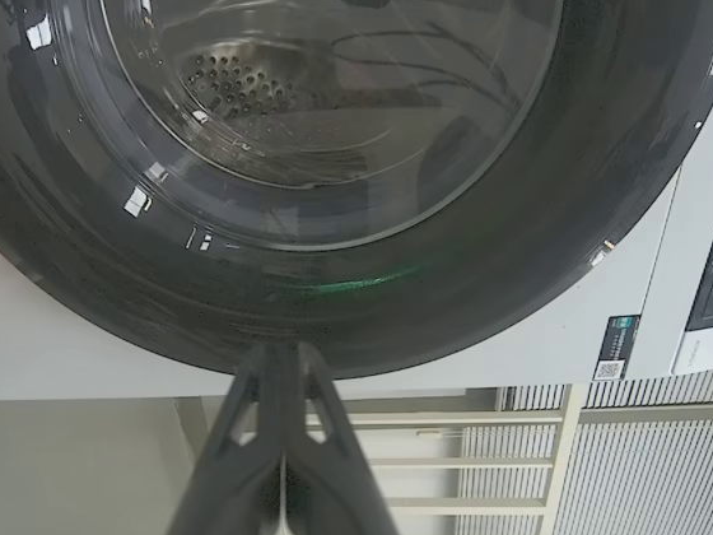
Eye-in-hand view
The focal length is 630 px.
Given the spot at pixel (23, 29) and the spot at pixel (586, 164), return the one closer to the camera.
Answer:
the spot at pixel (23, 29)
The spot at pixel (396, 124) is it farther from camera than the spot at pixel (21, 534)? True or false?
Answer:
False
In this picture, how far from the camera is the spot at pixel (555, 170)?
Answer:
Its depth is about 40.4 centimetres.
